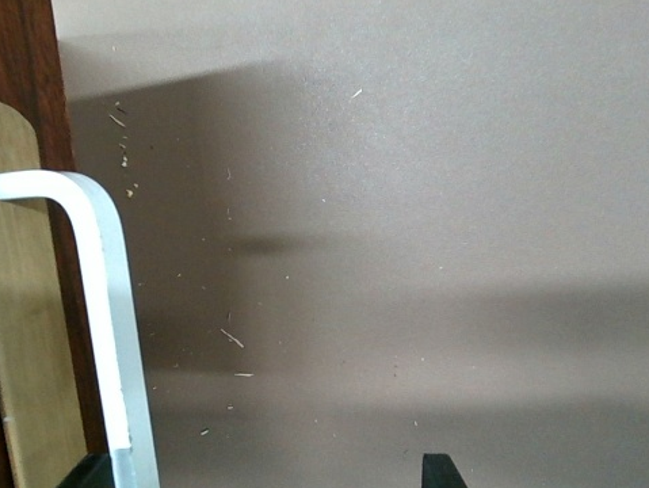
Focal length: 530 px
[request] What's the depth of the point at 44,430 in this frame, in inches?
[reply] About 6.0 in from the camera.
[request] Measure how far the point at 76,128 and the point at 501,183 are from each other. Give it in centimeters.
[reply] Around 24.5 cm.
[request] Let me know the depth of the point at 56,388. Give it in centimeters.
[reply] It's roughly 15.8 cm from the lens.
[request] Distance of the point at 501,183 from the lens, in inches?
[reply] 10.1 in.
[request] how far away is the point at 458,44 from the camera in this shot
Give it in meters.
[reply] The point at 458,44 sits about 0.256 m away.
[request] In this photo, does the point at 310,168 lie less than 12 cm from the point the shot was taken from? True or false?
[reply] false
